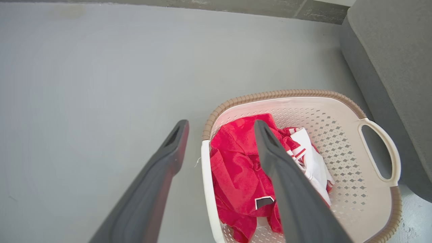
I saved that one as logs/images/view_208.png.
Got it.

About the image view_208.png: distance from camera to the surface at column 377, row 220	215 millimeters
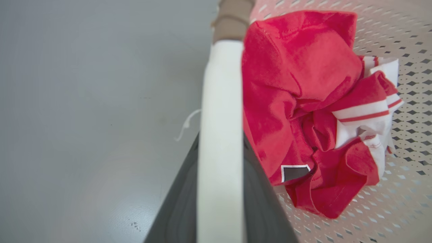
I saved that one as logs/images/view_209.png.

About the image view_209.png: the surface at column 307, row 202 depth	170 millimeters
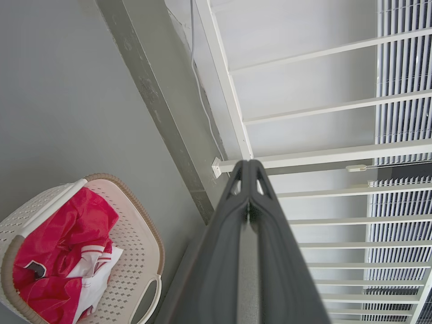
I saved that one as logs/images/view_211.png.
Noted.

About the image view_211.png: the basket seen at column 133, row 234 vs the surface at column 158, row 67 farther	the surface at column 158, row 67
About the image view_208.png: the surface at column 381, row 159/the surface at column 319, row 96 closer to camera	the surface at column 319, row 96
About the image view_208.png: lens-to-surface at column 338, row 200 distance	274 millimeters
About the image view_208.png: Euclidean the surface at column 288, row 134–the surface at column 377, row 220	167 millimeters
